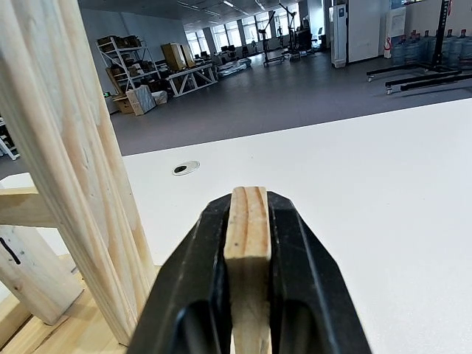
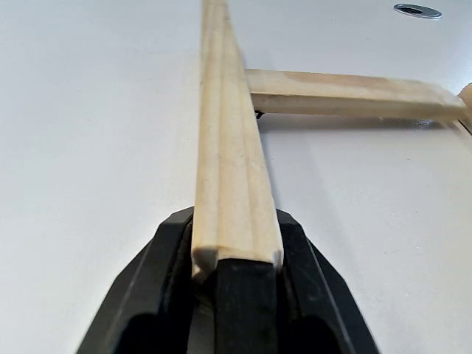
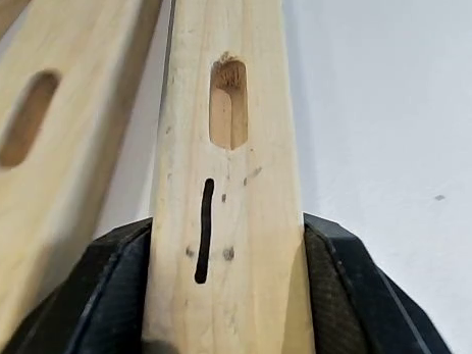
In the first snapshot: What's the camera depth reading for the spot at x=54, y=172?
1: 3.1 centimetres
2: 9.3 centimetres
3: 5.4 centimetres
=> 2: 9.3 centimetres
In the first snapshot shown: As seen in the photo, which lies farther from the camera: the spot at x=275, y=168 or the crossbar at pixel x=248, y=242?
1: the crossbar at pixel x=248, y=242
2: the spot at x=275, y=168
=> 2: the spot at x=275, y=168
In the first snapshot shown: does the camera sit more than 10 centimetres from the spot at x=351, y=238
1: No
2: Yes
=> 2: Yes
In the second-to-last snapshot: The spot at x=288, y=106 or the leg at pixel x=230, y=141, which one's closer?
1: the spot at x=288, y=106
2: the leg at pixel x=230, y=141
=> 2: the leg at pixel x=230, y=141
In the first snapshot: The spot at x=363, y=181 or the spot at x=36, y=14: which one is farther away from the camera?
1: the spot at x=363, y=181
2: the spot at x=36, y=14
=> 1: the spot at x=363, y=181
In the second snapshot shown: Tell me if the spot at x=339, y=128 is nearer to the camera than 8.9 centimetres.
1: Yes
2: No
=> 2: No
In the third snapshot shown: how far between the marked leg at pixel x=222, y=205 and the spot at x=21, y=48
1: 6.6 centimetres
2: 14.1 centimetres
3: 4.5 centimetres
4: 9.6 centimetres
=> 4: 9.6 centimetres
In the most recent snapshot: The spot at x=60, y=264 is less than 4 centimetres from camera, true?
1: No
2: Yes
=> 1: No
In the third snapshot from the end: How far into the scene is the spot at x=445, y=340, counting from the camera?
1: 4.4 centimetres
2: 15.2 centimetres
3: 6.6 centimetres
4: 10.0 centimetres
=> 2: 15.2 centimetres
